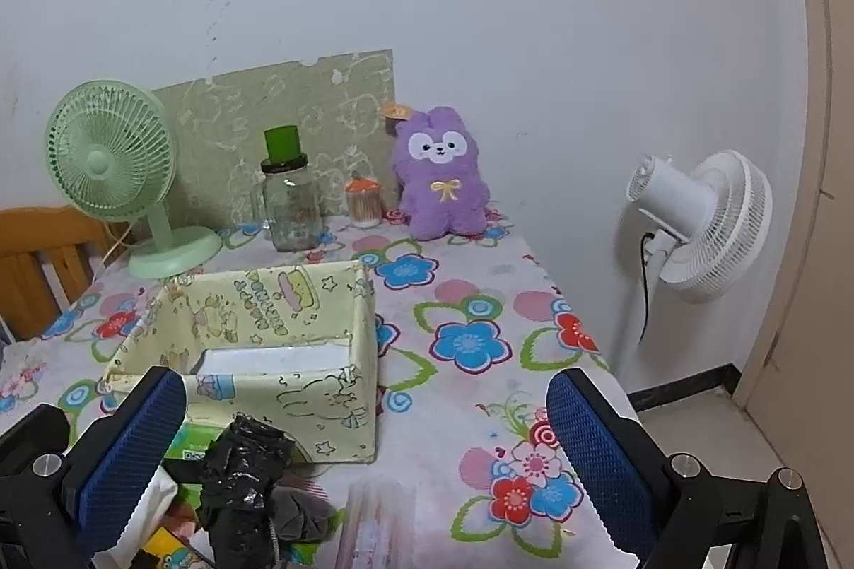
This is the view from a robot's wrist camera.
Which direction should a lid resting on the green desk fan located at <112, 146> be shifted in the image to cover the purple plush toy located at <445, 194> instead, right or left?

right

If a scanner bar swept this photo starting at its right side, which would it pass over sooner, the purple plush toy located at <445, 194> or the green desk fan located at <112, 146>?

the purple plush toy

